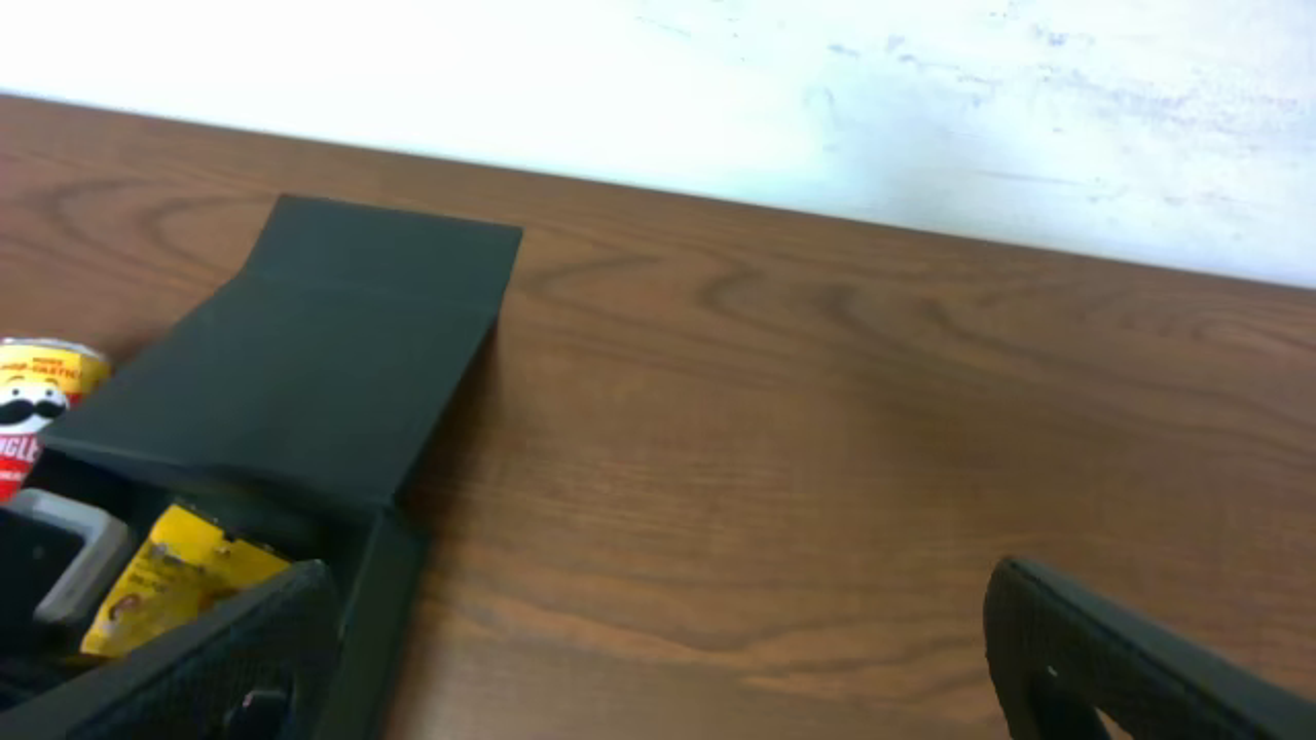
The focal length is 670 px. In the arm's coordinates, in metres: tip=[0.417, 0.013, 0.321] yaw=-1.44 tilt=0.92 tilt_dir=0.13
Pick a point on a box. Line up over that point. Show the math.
Box: pixel (268, 418)
Going straight down, the gripper lands at: (644, 692)
Offset right in the image ≈ -0.224 m
Offset up in the image ≈ 0.139 m
Image right, in the arm's axes = (cos(yaw), sin(yaw)) = (cos(-1.44), sin(-1.44)) = (0.130, -0.991)
Image up, in the arm's axes = (-sin(yaw), cos(yaw)) = (0.991, 0.130)
Move = offset right × image right + offset up × image up = -0.224 × (0.130, -0.991) + 0.139 × (0.991, 0.130) = (0.109, 0.240) m
Goal = tip + move = (0.417, 0.013) + (0.109, 0.240) = (0.526, 0.253) m
Length of the move = √(0.109² + 0.240²) = 0.264 m
Lined up to begin with (within 0.02 m)? 0.264 ≥ 0.02, so no
